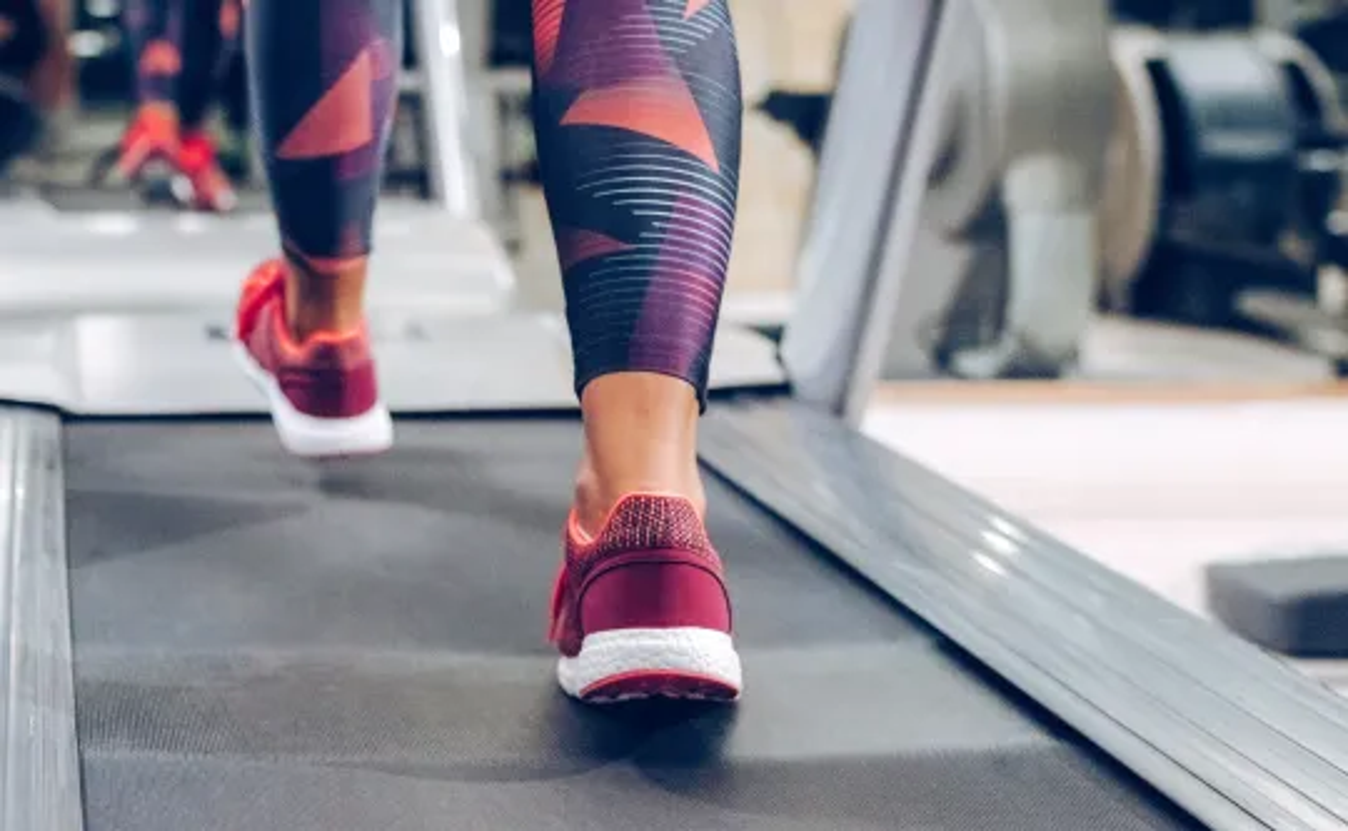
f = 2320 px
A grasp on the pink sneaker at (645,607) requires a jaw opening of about 95 mm.
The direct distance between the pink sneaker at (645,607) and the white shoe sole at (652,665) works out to 28 mm.
